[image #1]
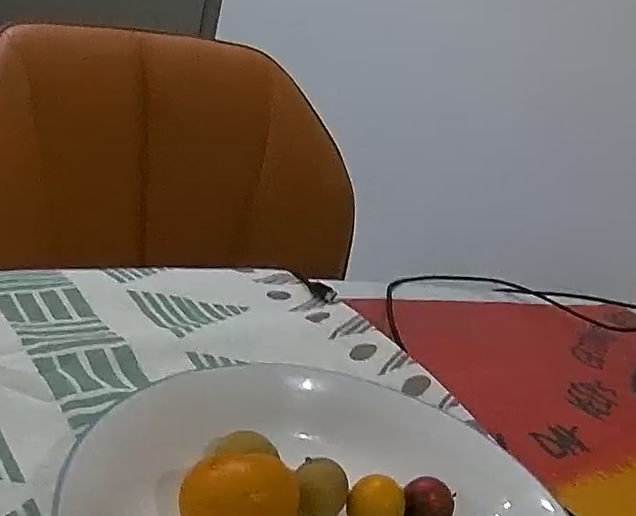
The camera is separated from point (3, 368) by 29.8 centimetres.
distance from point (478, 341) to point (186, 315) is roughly 24.0 centimetres
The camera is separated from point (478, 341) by 52.6 centimetres.
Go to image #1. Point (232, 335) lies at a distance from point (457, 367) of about 17.0 centimetres.
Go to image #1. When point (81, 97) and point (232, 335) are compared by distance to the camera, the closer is point (232, 335).
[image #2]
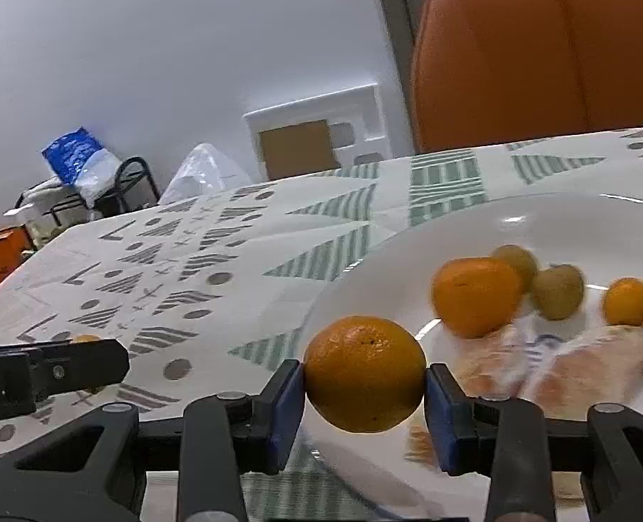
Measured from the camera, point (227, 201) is 50.9 centimetres away.
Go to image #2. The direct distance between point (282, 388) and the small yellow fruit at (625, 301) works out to 16.8 centimetres.
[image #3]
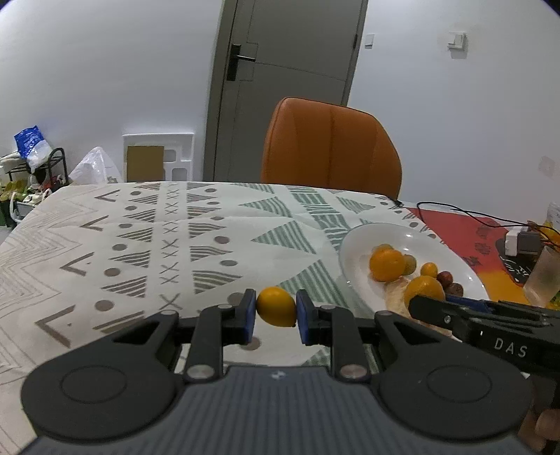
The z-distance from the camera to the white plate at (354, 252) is 29.3 centimetres.
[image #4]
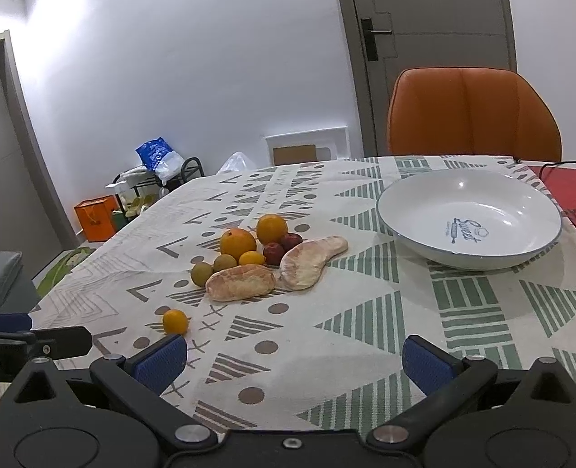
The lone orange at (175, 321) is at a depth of 28.3 centimetres.
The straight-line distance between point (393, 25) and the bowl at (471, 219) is 150.8 centimetres.
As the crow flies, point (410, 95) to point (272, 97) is 117.4 centimetres.
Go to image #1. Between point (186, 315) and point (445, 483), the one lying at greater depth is point (186, 315).
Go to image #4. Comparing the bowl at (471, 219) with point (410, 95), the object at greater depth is point (410, 95).
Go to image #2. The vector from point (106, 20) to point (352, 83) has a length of 94.6 centimetres.
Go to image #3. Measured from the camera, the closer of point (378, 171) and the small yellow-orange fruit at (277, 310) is the small yellow-orange fruit at (277, 310).
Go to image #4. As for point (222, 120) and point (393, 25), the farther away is point (222, 120).
